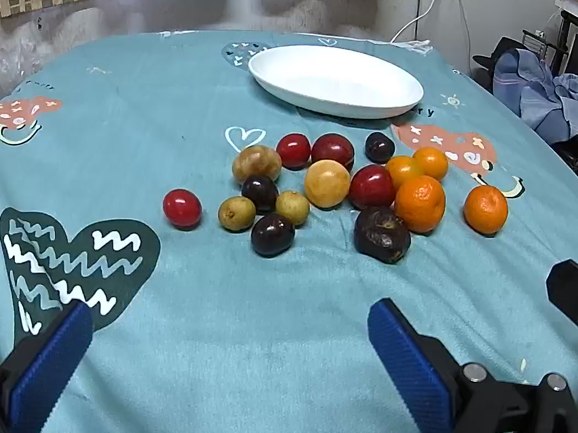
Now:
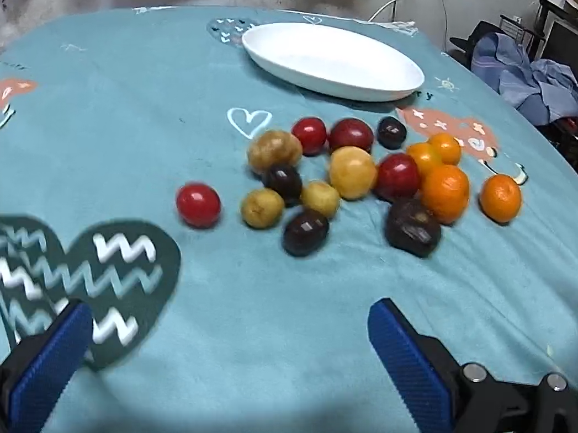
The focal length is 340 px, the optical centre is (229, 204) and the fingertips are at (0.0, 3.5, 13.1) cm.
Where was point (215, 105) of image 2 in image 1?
[214, 124]
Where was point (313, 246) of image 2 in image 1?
[279, 248]
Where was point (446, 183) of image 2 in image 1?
[417, 193]
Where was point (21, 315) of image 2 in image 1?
[24, 287]
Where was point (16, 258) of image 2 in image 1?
[28, 244]
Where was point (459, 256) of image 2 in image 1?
[430, 264]
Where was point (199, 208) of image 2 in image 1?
[182, 212]
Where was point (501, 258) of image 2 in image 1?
[479, 270]
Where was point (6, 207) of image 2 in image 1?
[25, 207]
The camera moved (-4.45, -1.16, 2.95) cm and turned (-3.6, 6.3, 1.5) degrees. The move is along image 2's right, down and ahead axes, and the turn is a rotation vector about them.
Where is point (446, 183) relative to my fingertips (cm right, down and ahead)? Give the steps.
Match in image 1: (417, 193)
Lens distortion: too large to triangulate
Depth: about 21.6 cm
Right of the camera: about 16.2 cm
Down from the camera: about -1.6 cm
Offset = (right, down, depth) - fingertips = (16.2, -1.6, 21.6) - (0.0, 3.5, 13.1) = (16.2, -5.1, 8.5) cm
Between the fingers? no
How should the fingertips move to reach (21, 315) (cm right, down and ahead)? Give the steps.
Match in image 1: (24, 287)
Lens distortion: too large to triangulate
Depth: about 15.1 cm
Right of the camera: about -11.2 cm
Down from the camera: about 6.0 cm
Offset = (right, down, depth) - fingertips = (-11.2, 6.0, 15.1) - (0.0, 3.5, 13.1) = (-11.2, 2.5, 2.0) cm
Between the fingers? no
